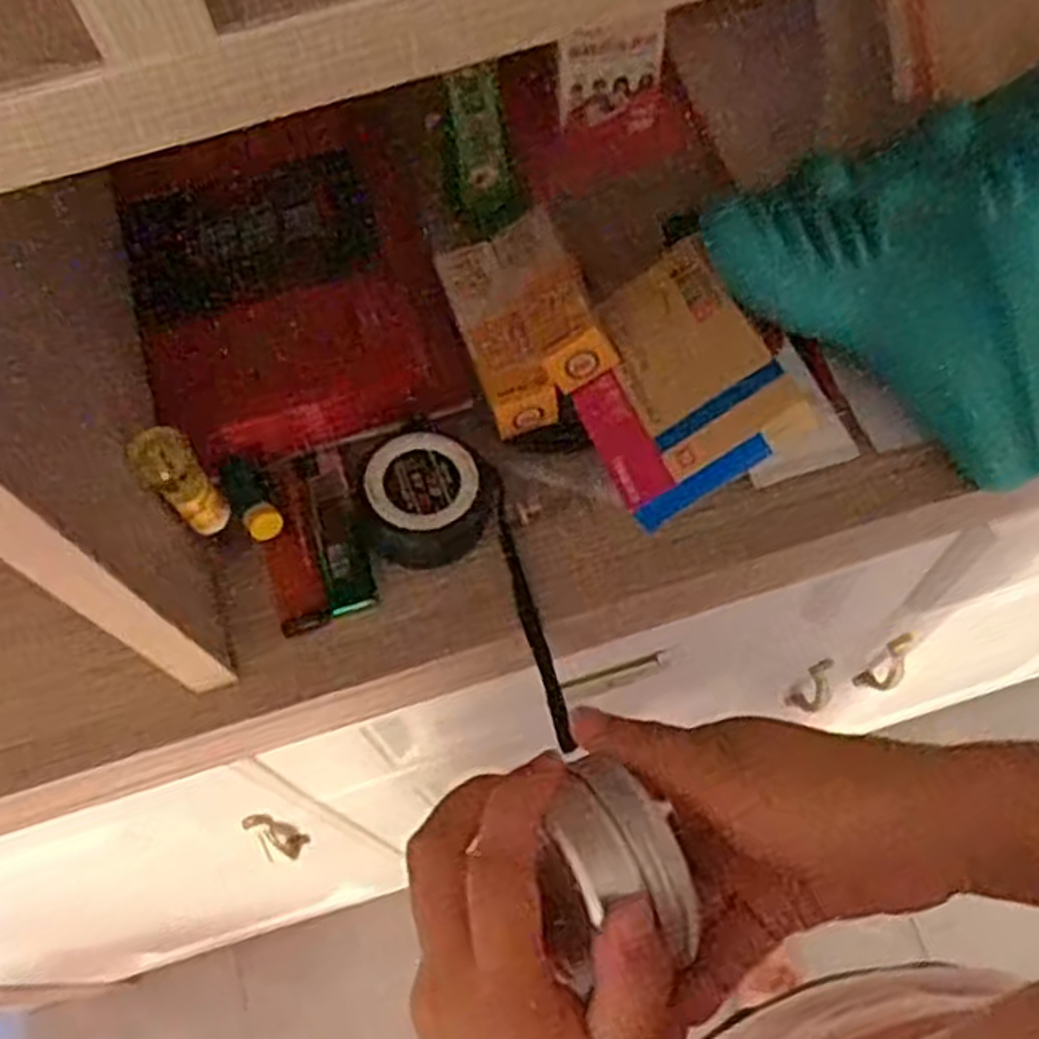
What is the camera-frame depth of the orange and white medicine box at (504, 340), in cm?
49.3
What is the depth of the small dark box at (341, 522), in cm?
47.6
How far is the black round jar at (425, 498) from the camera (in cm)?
46.9
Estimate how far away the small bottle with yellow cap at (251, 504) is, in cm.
47.6
